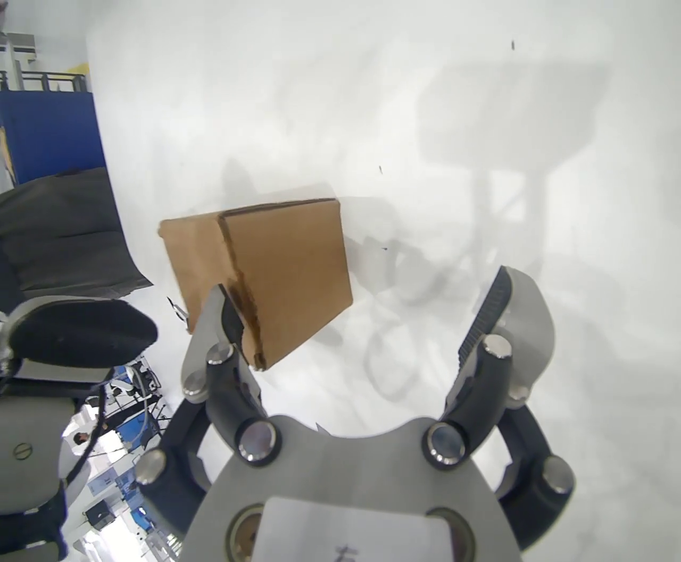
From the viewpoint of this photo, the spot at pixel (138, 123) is 29.4 cm away.
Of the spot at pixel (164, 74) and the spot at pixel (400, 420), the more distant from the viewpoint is the spot at pixel (164, 74).
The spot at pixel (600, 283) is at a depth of 10.5 cm.
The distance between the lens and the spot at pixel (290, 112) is 16.5 cm.
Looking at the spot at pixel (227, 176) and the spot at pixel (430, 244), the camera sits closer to the spot at pixel (430, 244).
